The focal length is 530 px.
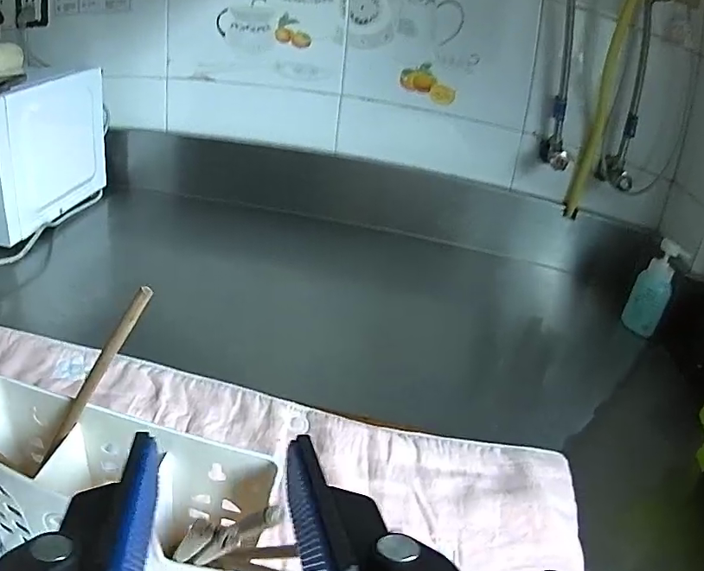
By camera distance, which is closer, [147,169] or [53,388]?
[53,388]

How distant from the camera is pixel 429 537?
413 mm

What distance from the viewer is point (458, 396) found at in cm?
60.7

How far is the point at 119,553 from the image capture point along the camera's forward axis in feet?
0.24

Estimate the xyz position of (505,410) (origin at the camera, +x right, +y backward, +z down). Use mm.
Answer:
(186, -601, 142)

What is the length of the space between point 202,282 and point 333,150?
387 millimetres

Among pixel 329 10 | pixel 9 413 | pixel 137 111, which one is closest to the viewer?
pixel 9 413

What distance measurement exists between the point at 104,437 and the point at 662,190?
1.02m

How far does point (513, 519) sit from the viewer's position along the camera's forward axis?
17.20 inches

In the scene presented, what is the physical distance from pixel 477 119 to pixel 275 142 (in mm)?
378

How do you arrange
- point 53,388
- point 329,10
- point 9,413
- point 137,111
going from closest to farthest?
point 9,413, point 53,388, point 329,10, point 137,111

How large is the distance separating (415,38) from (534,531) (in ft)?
2.53

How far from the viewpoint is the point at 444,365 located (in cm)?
65.5

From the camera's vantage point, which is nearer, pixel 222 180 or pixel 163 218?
pixel 163 218

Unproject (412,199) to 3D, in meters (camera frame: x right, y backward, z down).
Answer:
(0.115, -0.977, -0.158)

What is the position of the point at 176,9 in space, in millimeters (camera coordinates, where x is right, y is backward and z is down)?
(-295, -858, -521)

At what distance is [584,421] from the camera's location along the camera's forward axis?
0.61m

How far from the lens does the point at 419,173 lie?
95.5cm

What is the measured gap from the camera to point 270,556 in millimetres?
233

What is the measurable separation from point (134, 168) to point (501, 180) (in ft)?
2.36

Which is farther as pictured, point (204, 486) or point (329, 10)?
point (329, 10)

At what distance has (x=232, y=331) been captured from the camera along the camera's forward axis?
0.64m

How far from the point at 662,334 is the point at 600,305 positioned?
13.1 centimetres
